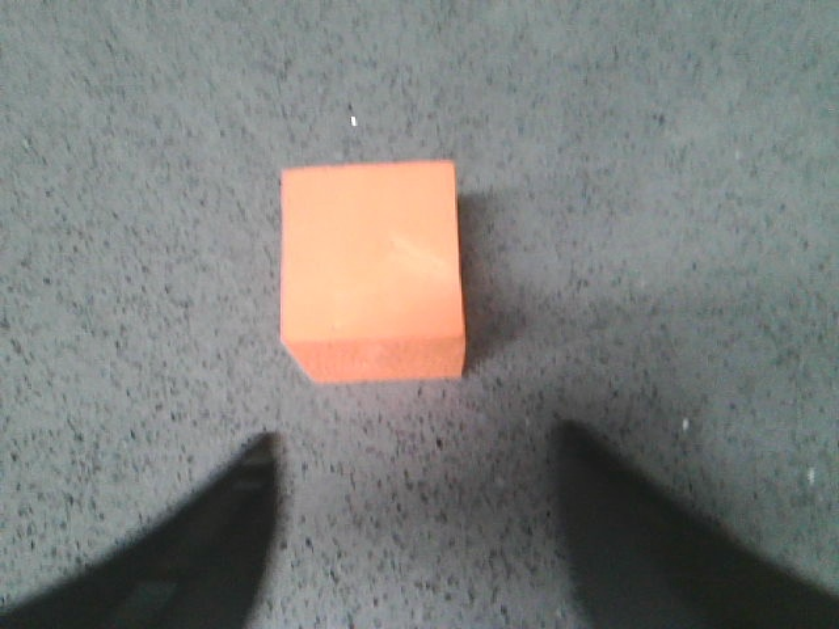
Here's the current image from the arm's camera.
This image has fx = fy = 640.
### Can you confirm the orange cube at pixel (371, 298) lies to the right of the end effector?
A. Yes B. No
B

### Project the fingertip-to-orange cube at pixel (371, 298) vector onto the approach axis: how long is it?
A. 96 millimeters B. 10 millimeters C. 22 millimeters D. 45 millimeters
A

